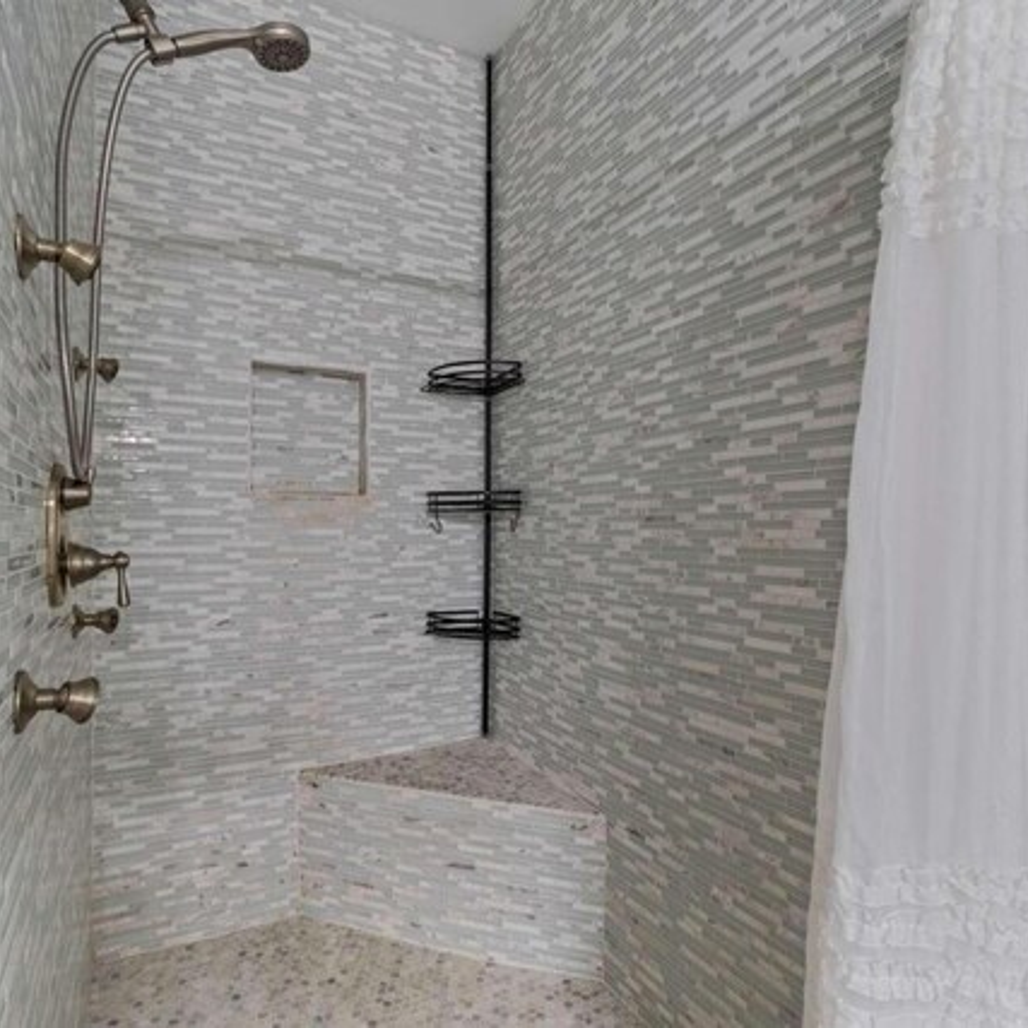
The black metal corner shower caddy near 482,499 and the shower head near 256,39: distance? Reply in plain English.
Answer:
As the crow flies, the black metal corner shower caddy near 482,499 to the shower head near 256,39 is 1.14 meters.
Estimate depth: the shower head near 256,39. Reply in plain English.
Answer:
The camera sees the shower head near 256,39 at a depth of 1.33 meters.
Measure longest side of the shower head near 256,39. Reply in plain English.
Answer:
In the real world, the longest dimension of the shower head near 256,39 is about 0.23 meters.
